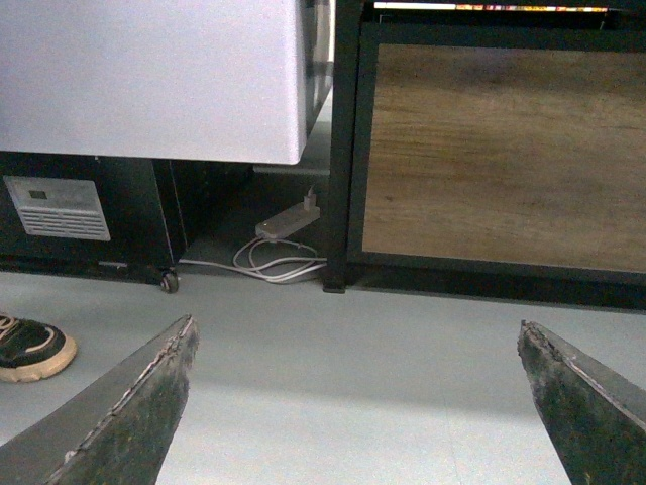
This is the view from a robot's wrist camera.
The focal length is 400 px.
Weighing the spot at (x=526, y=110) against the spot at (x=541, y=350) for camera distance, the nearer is the spot at (x=541, y=350).
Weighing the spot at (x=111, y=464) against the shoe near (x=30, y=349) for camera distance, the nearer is the spot at (x=111, y=464).
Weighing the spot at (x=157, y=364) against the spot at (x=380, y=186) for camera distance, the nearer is the spot at (x=157, y=364).
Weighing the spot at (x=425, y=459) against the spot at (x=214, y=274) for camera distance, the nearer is the spot at (x=425, y=459).
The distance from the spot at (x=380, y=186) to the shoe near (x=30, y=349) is 28.6 in.
